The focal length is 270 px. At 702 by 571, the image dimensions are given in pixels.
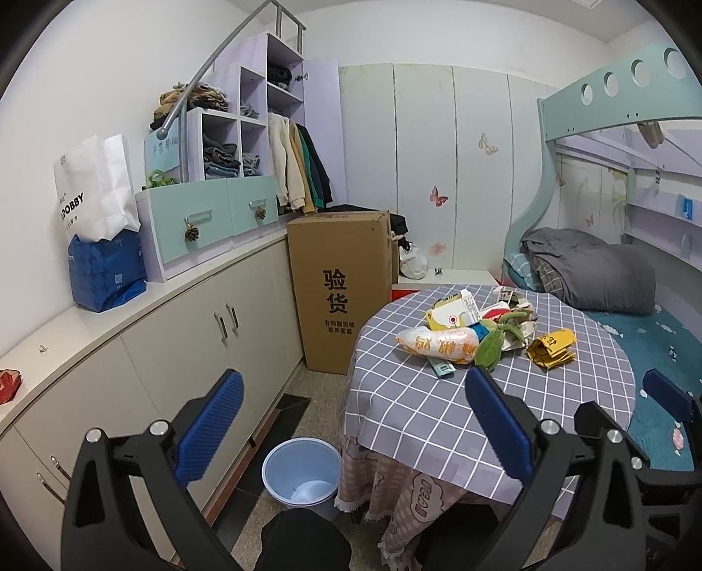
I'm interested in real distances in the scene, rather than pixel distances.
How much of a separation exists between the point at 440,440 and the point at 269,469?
64.6cm

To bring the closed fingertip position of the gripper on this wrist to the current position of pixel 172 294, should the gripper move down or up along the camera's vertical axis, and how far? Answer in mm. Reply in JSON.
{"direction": "up", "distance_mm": 34}

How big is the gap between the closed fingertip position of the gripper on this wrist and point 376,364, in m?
0.302

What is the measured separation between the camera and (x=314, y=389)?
4.400ft

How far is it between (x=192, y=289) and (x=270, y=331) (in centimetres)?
49.2

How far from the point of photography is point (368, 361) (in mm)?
429

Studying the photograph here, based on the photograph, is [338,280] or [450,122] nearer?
[338,280]

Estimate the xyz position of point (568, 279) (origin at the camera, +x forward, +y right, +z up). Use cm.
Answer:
(100.8, 105.1, 7.0)

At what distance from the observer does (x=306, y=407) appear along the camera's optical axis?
1.222 metres

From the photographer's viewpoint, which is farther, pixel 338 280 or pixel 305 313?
pixel 305 313

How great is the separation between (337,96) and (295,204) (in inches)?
34.01

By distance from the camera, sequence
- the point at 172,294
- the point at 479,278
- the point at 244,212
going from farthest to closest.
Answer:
the point at 479,278
the point at 244,212
the point at 172,294

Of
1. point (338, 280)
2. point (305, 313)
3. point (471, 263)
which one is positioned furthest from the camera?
point (471, 263)

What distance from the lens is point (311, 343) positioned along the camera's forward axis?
1.416 m

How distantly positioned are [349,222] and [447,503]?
1041mm

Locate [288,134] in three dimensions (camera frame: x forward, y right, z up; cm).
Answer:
(121.9, -33.9, 84.0)

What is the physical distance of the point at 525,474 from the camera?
0.053 m

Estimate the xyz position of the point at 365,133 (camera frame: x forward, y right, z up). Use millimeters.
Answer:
(1563, 83, 1063)

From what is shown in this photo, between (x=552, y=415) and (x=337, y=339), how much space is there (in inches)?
45.57

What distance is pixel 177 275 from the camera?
29.00 inches

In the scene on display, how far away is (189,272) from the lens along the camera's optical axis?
0.758 m

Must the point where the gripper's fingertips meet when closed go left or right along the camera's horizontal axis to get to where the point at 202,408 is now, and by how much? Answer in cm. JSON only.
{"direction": "left", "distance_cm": 5.2}

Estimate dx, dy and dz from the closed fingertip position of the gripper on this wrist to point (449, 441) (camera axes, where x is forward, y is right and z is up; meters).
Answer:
(0.137, 0.113, -0.137)

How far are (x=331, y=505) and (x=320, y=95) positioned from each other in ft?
6.939

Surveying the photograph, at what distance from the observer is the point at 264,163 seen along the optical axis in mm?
1209

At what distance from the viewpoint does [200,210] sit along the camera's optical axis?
793 millimetres

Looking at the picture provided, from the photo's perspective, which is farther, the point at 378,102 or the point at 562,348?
the point at 378,102
